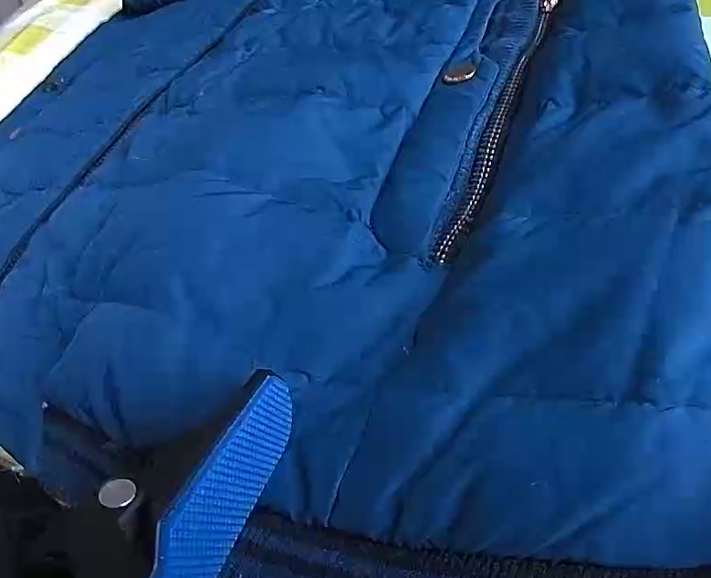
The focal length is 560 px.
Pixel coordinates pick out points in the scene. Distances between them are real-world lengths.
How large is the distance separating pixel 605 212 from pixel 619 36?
10.1cm

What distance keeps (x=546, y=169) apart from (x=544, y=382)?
0.230 feet

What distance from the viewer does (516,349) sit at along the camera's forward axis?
0.378ft

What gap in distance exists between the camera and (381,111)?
0.672ft

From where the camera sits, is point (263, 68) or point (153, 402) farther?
point (263, 68)

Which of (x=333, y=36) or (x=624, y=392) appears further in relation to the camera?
(x=333, y=36)

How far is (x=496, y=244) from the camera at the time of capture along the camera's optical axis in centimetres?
13.9

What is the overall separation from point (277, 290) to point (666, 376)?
100mm

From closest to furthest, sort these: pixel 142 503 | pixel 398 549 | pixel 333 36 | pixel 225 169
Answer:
pixel 142 503 → pixel 398 549 → pixel 225 169 → pixel 333 36

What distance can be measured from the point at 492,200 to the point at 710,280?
0.212ft

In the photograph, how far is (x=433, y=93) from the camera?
203 millimetres

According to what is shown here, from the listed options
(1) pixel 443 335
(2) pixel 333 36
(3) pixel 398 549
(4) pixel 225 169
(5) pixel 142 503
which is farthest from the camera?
(2) pixel 333 36

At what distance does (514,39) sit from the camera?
213 mm

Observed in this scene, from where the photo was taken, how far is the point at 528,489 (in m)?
0.095

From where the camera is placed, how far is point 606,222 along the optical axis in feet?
0.421

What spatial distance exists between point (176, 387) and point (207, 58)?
0.233 meters

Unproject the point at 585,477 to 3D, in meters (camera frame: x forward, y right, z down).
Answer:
(0.092, 0.039, 0.035)

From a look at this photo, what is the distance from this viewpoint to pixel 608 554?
3.26 inches

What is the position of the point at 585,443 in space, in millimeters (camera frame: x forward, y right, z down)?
(96, 41, 30)

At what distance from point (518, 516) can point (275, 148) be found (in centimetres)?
15.6

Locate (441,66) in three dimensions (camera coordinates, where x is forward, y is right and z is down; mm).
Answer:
(215, 32, -90)

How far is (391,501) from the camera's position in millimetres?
104

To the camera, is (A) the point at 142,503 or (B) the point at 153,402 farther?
(B) the point at 153,402
